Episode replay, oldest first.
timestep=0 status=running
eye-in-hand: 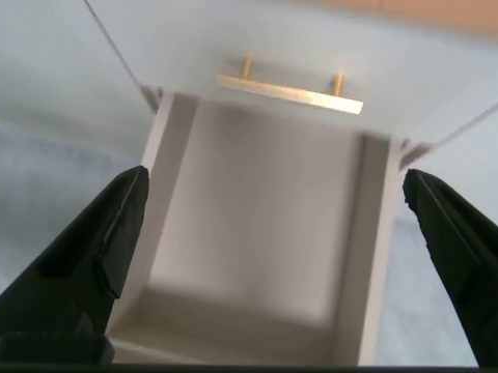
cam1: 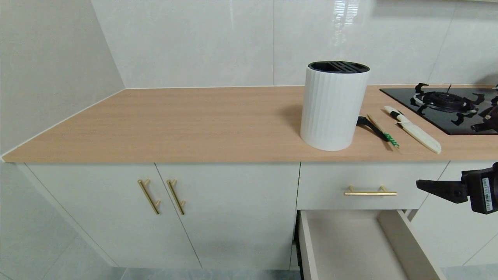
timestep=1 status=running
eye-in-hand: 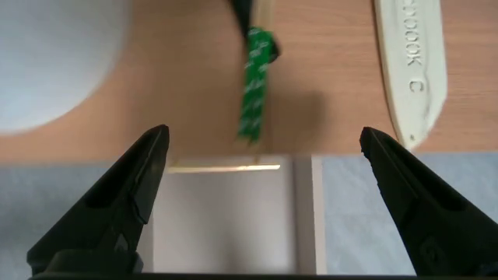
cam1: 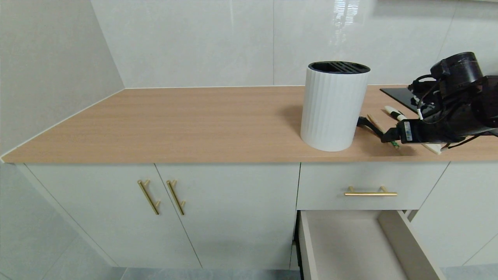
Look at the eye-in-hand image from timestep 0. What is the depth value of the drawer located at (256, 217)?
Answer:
about 24.0 inches
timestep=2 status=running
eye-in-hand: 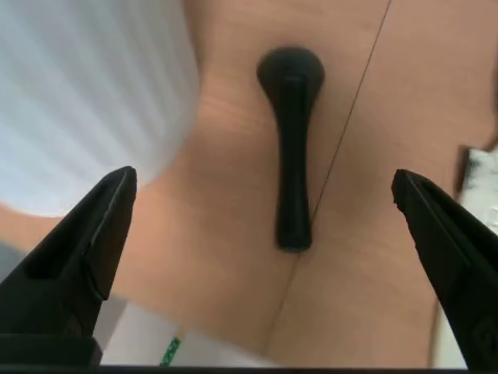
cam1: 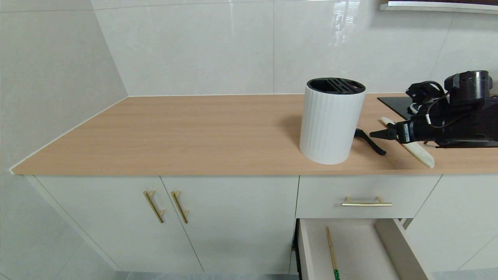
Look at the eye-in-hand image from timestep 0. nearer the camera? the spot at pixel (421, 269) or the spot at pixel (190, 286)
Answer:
the spot at pixel (190, 286)
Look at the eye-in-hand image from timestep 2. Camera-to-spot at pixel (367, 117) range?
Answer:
about 9.5 inches
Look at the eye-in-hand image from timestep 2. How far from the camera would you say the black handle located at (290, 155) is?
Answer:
about 8.4 inches
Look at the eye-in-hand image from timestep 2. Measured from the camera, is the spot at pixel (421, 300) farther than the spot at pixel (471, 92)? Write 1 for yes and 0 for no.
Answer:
0
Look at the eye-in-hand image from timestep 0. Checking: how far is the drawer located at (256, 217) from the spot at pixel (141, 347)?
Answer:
about 10.7 inches
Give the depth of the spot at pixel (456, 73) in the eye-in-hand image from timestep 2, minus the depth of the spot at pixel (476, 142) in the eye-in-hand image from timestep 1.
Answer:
2.1 inches
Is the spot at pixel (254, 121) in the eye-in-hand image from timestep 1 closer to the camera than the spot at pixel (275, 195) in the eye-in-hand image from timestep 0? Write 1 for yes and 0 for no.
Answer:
1
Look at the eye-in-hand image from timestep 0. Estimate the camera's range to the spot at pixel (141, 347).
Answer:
about 18.2 inches
